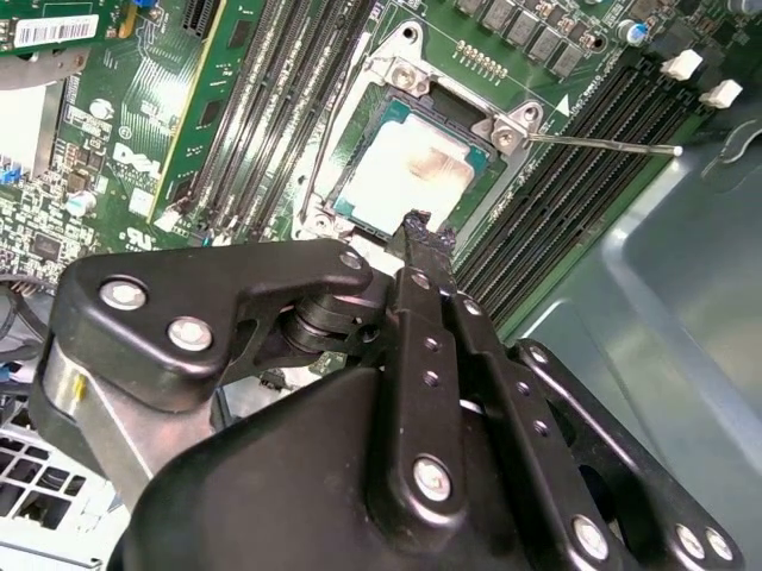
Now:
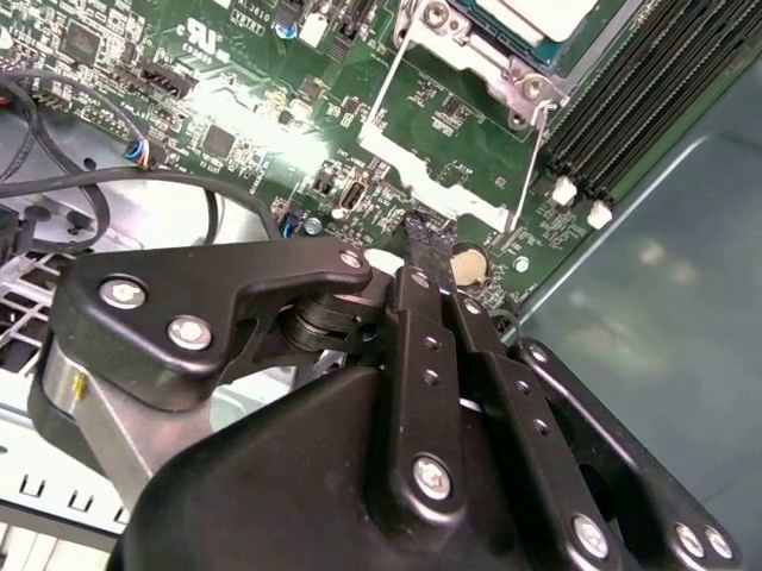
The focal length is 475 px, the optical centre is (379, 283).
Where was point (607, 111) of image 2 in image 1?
[479, 280]
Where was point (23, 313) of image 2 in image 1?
[12, 457]
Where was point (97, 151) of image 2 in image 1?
hidden
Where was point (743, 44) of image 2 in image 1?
[583, 232]
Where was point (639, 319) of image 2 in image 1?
hidden
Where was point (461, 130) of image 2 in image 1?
hidden
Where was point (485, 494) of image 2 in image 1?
on the gripper
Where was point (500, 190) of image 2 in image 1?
hidden
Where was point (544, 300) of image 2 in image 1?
hidden
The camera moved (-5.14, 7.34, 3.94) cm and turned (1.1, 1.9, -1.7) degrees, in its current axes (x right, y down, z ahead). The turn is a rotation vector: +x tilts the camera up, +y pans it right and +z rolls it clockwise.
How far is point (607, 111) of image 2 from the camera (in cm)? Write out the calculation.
In image 1: (479, 280)
Lens distortion: small
With the camera's turn undone = (479, 280) rotated by (-1.1, -1.9, 1.7) degrees = (463, 292)
Disparity in y = 292 - 111 = 181 px
Pixels from centre = 292 - 283 = 9 px
Depth = (focal length * move down - pixels from centre * move ahead) / disparity = (475 * 7.34 - 9 * 3.94) / 181 = (3486.5 - 35.46) / 181 = 3451.04 / 181 = 19.1 cm
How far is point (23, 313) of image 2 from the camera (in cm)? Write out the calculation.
In image 1: (12, 457)
Lens distortion: small
With the camera's turn undone = (12, 457) rotated by (-1.1, -1.9, 1.7) degrees = (-22, 461)
Disparity in y = 461 - 313 = 148 px
Pixels from centre = 461 - 283 = 178 px
Depth = (focal length * move down - pixels from centre * move ahead) / disparity = (475 * 7.34 - 178 * 3.94) / 148 = (3486.5 - 701.32) / 148 = 2785.18 / 148 = 18.8 cm
